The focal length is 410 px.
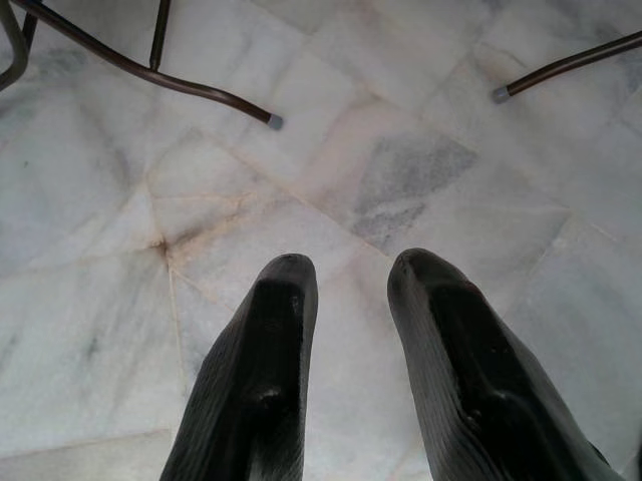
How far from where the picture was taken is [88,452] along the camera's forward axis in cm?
69.7

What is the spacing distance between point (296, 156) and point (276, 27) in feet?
1.042

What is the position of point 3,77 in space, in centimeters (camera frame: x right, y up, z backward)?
(-61.1, 31.4, -77.3)

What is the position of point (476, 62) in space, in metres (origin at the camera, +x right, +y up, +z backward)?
(0.308, 0.365, -0.823)

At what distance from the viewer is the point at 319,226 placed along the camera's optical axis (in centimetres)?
74.6

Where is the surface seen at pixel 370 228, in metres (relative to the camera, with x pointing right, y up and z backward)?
(0.082, 0.024, -0.734)

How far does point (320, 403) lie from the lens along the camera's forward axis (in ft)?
2.201

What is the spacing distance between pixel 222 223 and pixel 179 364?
0.262 meters

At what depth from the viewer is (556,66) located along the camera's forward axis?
28.86 inches

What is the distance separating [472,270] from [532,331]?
13.3 cm

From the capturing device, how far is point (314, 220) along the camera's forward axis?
29.51 inches

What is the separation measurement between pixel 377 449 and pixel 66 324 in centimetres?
60.2

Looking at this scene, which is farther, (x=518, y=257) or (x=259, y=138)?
(x=259, y=138)

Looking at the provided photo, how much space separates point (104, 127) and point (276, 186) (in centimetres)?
41.0

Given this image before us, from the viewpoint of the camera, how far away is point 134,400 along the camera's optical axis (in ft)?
2.327

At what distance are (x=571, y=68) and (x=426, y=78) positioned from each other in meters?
0.256

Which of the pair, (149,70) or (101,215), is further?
(101,215)

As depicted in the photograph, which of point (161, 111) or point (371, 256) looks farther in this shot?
point (161, 111)

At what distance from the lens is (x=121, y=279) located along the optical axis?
0.767 m

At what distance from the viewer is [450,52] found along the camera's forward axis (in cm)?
83.4

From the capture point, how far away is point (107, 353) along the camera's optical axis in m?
0.734
